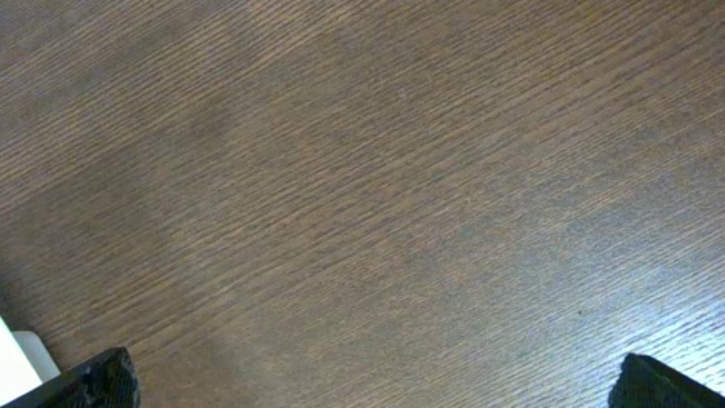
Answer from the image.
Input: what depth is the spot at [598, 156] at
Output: I'd estimate 0.240 m.
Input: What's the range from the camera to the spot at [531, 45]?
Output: It's roughly 0.240 m from the lens.
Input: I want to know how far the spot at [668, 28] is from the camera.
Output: Somewhere near 0.236 m.
